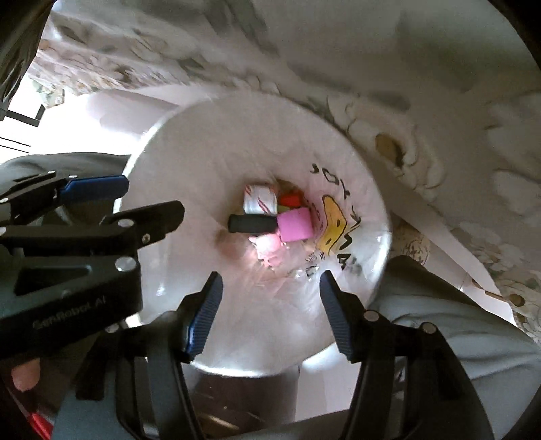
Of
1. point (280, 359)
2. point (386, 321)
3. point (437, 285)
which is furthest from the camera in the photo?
point (437, 285)

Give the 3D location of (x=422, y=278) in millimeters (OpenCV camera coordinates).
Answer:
(223, 79, 242)

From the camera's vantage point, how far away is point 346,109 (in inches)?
3.86

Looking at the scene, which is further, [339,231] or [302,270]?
[302,270]

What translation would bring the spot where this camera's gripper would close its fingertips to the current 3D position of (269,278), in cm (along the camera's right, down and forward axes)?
(-0.7, 5.5, 22.0)

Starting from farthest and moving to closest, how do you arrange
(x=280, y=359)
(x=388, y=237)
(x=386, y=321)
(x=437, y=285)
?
(x=437, y=285) → (x=280, y=359) → (x=388, y=237) → (x=386, y=321)

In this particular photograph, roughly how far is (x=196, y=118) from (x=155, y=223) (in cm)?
12.3

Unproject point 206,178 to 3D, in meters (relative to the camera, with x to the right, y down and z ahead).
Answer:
(-0.089, -0.063, 0.263)

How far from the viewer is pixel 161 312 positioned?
0.19 meters

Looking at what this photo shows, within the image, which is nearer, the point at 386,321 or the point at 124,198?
the point at 386,321

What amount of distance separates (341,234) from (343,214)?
0.073ft

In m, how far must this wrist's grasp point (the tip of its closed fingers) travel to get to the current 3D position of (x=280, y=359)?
0.09

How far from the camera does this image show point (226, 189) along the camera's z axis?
32.6 cm

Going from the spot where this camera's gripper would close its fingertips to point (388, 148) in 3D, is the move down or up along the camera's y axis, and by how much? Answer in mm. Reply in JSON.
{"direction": "up", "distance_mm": 81}

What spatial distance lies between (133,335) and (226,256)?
29.7 cm

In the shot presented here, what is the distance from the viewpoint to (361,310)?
8.3 cm

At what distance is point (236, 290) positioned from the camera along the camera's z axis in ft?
1.00

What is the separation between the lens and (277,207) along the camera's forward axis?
38.2cm

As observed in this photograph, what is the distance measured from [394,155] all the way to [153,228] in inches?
5.37

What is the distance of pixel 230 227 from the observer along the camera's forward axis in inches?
14.53

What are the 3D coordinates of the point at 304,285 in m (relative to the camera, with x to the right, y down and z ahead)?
(0.040, 0.076, 0.250)

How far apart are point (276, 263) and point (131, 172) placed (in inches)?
11.64

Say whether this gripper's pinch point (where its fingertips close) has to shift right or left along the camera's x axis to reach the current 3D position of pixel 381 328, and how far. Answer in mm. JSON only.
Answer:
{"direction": "right", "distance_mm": 43}

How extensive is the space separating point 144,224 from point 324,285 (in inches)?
3.97

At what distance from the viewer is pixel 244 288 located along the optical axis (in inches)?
12.47

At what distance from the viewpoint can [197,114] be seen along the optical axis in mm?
161

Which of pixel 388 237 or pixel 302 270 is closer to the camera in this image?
pixel 388 237
